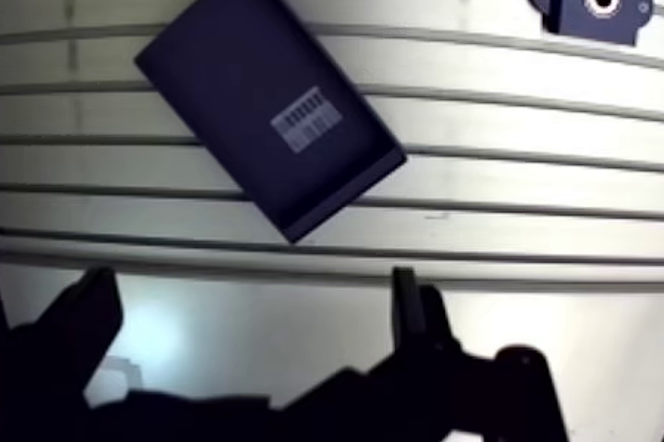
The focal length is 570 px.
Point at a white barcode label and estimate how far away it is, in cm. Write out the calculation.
Location: (305, 121)
Edges: (284, 138), (327, 102)
Size in the image = √((327 - 284)² + (138 - 102)²) = 56 px
Real size ≈ 4.8 cm
Depth = focal length · real size / size in the image = 570 · 4.8 / 56 = 48.9 cm
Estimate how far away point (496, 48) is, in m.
0.456
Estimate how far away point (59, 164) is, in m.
0.494
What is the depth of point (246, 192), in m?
0.473
